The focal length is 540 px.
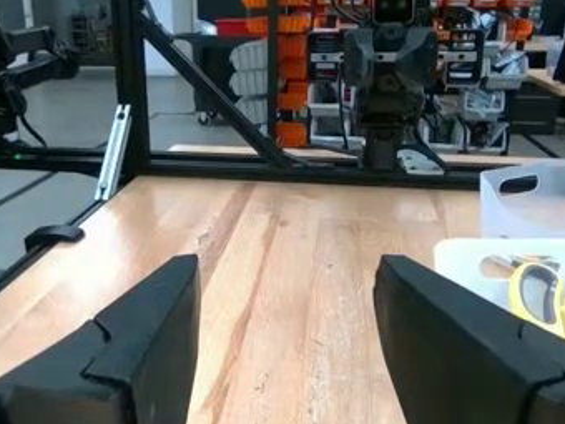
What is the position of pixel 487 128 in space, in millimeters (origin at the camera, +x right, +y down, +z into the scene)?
(898, -370, 2436)

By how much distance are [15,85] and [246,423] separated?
66.5 centimetres

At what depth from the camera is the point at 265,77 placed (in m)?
2.974

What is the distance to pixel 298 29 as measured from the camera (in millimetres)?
2729

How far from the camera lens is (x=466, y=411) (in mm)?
75

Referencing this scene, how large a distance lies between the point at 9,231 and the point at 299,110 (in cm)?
169.7

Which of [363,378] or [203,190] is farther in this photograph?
[203,190]

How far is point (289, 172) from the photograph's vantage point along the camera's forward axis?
2.543 ft

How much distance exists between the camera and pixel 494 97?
2.372 m

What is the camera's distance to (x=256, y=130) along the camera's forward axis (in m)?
0.759

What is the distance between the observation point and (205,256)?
545mm

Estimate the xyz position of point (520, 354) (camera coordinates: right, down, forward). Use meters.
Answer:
(0.028, 0.017, 0.068)

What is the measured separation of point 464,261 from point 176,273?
0.339 metres

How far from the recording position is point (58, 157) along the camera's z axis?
825mm

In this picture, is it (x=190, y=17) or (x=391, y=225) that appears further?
(x=190, y=17)

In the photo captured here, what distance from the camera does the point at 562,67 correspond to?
2.214m

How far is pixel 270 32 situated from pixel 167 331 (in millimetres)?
2873

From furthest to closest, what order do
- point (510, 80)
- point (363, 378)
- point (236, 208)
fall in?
point (510, 80) > point (236, 208) > point (363, 378)

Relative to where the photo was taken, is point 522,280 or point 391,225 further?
point 391,225

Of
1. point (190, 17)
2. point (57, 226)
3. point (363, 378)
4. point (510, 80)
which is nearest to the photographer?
point (363, 378)

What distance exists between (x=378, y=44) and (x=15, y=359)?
0.462 meters

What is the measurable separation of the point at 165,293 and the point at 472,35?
1.939 ft

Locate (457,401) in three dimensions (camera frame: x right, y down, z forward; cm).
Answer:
(2.4, 2.6, 7.7)
